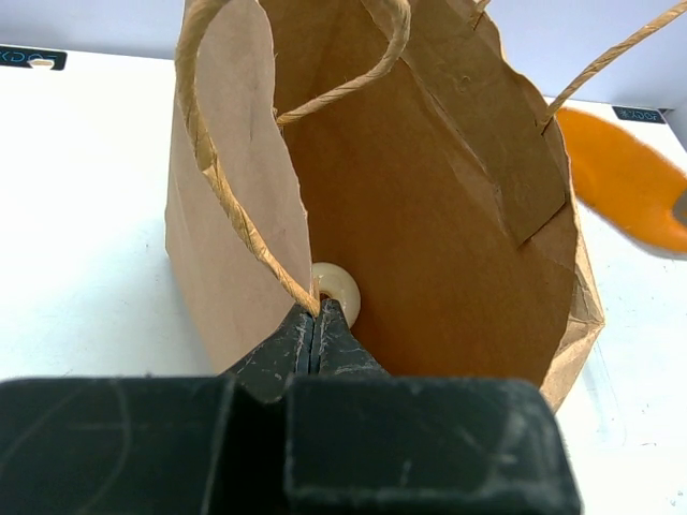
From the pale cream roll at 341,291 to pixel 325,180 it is 0.095 m.
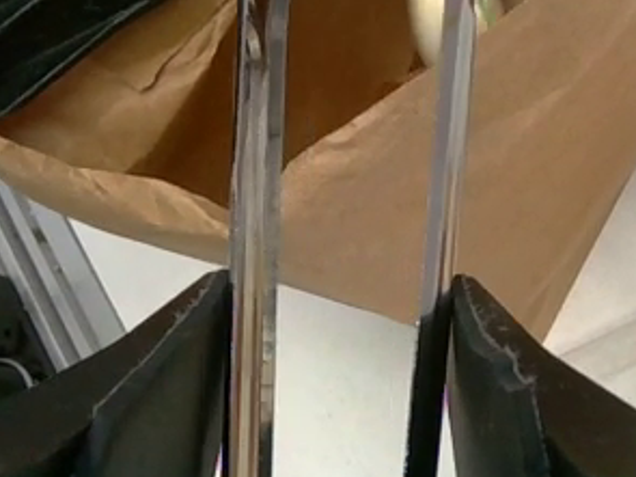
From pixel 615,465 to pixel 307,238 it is 0.157 m.
